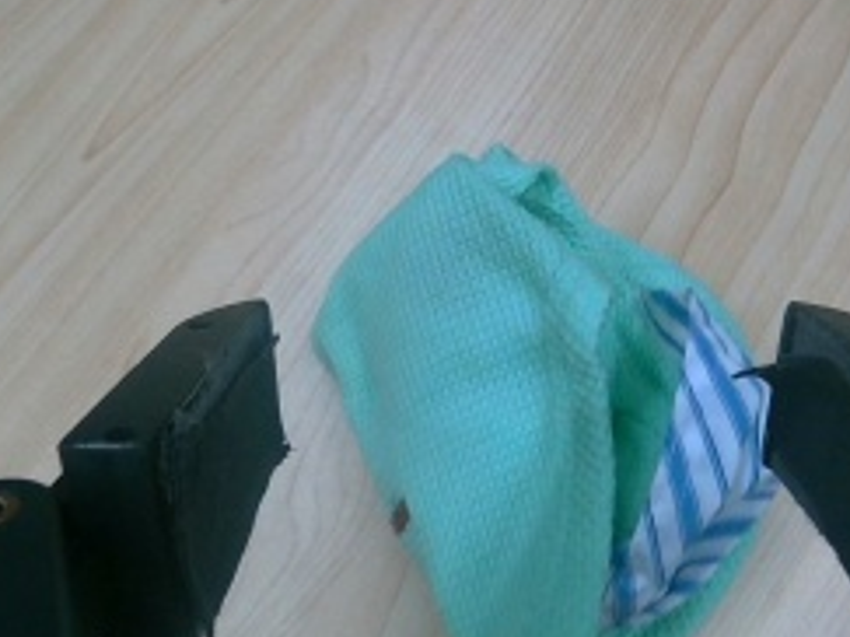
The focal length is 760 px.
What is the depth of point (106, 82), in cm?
27.0
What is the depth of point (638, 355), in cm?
16.7
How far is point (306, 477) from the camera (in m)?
0.218
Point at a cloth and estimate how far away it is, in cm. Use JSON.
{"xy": [501, 355], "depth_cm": 17.2}
